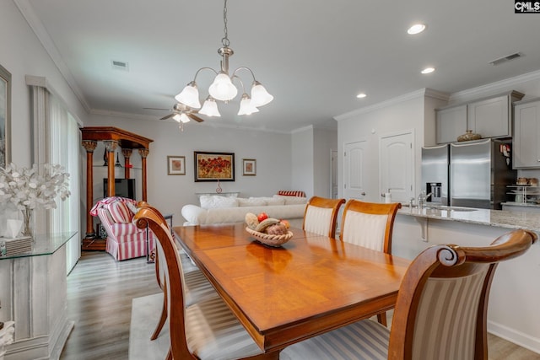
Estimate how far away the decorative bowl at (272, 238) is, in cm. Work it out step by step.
Endpoints: (246, 231), (293, 234)
Real span ≈ 29.8 cm
Apparent span = √((293 - 246)² + (234 - 231)²) = 47 px
Focal length ≈ 260 px
Distance from the camera = focal length × real span / apparent span = 260 × 29.8 / 47 = 164.9 cm
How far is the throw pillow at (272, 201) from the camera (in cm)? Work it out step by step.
Endpoints: (264, 201), (284, 200)
Real span ≈ 30.9 cm
Apparent span = √((284 - 264)² + (201 - 200)²) = 20 px
Distance from the camera = focal length × real span / apparent span = 260 × 30.9 / 20 = 401.7 cm
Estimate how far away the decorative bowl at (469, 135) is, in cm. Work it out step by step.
Endpoints: (456, 138), (481, 135)
Real span ≈ 35.2 cm
Apparent span = √((481 - 456)² + (138 - 135)²) = 25 px
Distance from the camera = focal length × real span / apparent span = 260 × 35.2 / 25 = 366.1 cm
